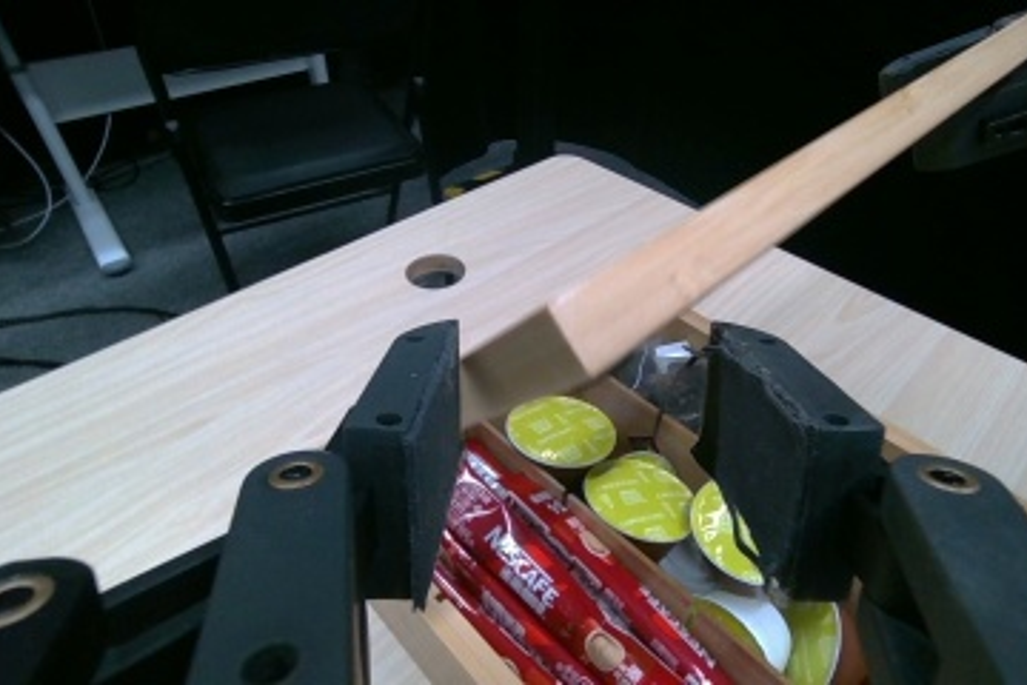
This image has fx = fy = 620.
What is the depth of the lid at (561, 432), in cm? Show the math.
True span ≈ 5.2 cm
Opposite edges: (509, 432), (614, 432)
Span in pixels = 614 - 509 = 105 px
Depth = focal length × true span / span in pixels = 620 × 5.2 / 105 = 30.7 cm
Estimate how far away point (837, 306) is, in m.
0.497
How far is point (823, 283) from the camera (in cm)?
52.1
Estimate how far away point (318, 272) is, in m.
0.518
